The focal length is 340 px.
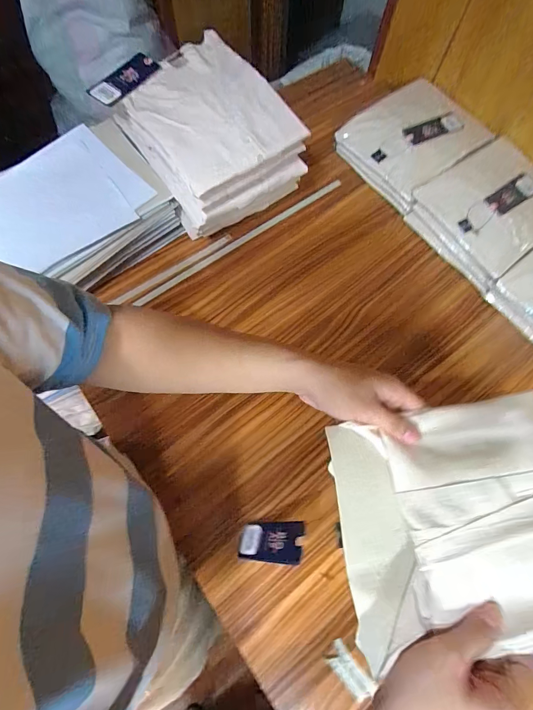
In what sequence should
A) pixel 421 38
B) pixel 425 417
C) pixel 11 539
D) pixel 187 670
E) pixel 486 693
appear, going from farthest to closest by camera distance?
pixel 421 38 > pixel 187 670 > pixel 425 417 > pixel 486 693 > pixel 11 539

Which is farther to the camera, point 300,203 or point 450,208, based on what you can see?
point 300,203

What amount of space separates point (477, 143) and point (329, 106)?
0.32 meters

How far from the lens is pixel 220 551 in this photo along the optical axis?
486mm

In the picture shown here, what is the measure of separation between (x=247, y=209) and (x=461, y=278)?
0.42 meters

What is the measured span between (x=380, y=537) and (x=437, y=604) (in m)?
0.06

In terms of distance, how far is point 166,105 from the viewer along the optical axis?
0.51 meters

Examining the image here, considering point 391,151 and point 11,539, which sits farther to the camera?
point 391,151

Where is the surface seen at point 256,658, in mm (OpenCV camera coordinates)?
(-13, 390, 445)

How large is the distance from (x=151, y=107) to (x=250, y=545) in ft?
2.12

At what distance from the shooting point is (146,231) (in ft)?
1.94

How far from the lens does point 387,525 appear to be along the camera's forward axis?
0.33 m

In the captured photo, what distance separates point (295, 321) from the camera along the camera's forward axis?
0.61 m

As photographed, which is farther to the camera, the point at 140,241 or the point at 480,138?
the point at 480,138

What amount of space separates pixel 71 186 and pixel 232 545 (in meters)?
0.63

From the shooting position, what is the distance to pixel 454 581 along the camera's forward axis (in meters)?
0.29

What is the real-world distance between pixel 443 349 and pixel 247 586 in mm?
479

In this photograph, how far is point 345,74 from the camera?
797mm

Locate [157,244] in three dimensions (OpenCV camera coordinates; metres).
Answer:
(-0.197, -0.200, 0.623)

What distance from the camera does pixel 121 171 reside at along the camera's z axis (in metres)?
0.60

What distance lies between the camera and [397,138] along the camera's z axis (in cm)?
65.4

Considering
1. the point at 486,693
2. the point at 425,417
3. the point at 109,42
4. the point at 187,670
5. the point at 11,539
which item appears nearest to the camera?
the point at 11,539

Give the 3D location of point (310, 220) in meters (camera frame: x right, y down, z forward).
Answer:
(0.087, -0.263, 0.668)
